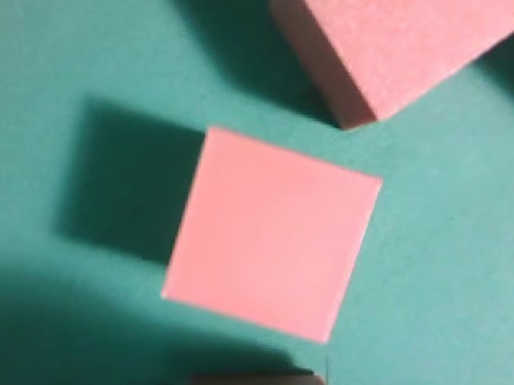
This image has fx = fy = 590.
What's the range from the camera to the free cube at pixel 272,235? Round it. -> 10 cm
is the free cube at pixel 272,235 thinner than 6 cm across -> yes
